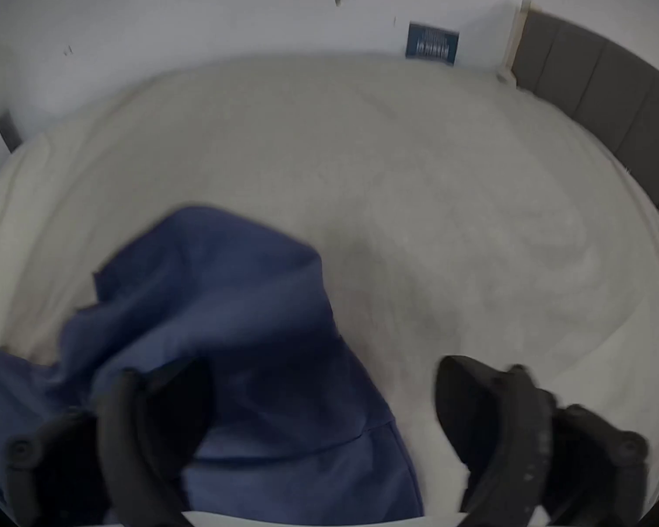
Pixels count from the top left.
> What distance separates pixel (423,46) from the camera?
0.528 meters
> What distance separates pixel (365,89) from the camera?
0.303 meters
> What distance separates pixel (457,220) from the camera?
0.163 meters
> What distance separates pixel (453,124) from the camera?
0.248 meters
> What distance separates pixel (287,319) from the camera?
0.106 meters
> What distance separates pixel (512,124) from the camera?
0.269 meters
